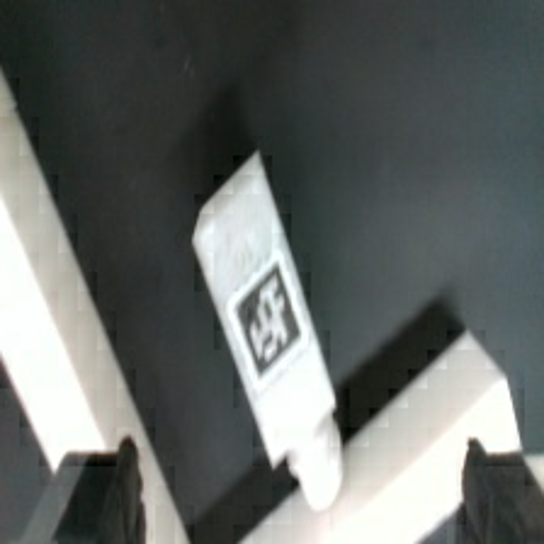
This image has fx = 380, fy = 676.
The range from the camera to the leg at (263, 316) is 14.4 cm.
Measured from the camera, the surface at (239, 30) is 15.4 cm away.
From the viewpoint of this photo, the surface at (312, 61) is 15.9 cm away.
The z-distance from the camera to the surface at (506, 440) is 16.4 cm.
The 3D distance between the surface at (423, 176) and the leg at (263, 316) comes to 8.3 cm.
In this image, the depth of the surface at (292, 414) is roughly 14.9 cm.
The distance from the camera to the surface at (479, 35) comes out to 16.5 cm.
